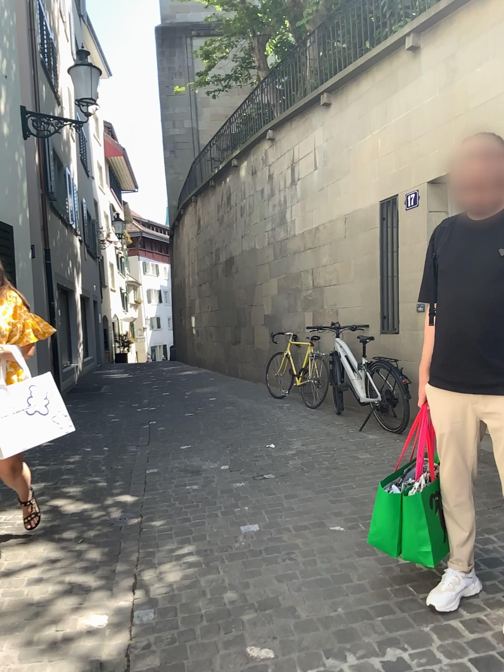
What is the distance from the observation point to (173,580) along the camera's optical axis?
2.76 metres

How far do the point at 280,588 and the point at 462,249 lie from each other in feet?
5.54

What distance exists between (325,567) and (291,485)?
51.9 inches

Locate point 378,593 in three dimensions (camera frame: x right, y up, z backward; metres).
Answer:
(0.55, -1.13, -2.47)

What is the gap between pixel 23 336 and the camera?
3119 mm

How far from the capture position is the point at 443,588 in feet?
7.36

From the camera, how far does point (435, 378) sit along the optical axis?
223 cm

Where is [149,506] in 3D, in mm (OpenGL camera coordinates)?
(-708, -1182, -3869)

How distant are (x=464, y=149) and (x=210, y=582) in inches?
86.4

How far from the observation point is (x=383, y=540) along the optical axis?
238cm

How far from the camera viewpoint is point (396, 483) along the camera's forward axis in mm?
2414

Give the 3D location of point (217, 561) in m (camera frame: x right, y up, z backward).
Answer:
(-0.18, -1.18, -2.93)

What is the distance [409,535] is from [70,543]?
78.4 inches

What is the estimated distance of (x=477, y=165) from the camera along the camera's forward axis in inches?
79.1

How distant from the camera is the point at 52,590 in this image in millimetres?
2695

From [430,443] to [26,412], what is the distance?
2027 millimetres

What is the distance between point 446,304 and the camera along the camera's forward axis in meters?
2.13
